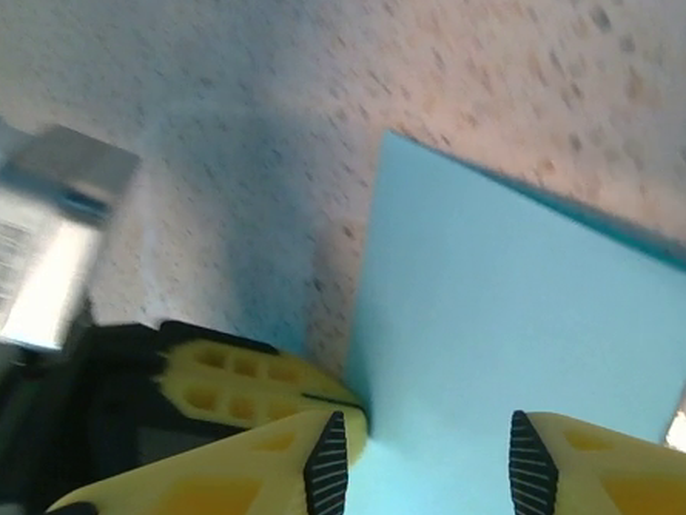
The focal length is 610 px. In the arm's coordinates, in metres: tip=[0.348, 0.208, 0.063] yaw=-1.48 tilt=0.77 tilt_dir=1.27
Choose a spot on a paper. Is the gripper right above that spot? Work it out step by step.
Paper: pixel (498, 309)
Where the gripper would land: (595, 336)
Offset right in the picture ≈ -0.026 m
Offset up in the picture ≈ 0.000 m
Picture right, in the arm's axes = (cos(yaw), sin(yaw)) = (cos(-1.48), sin(-1.48)) = (0.091, -0.996)
Picture up, in the arm's axes = (-sin(yaw), cos(yaw)) = (0.996, 0.091)
Move = offset right × picture right + offset up × picture up = -0.026 × (0.091, -0.996) + 0.000 × (0.996, 0.091) = (-0.002, 0.026) m
Target = tip + move = (0.348, 0.208) + (-0.002, 0.026) = (0.346, 0.234) m
Length of the move = √((-0.002)² + 0.026²) = 0.026 m
Lined up (within 0.02 m)? 0.026 ≥ 0.02, so no
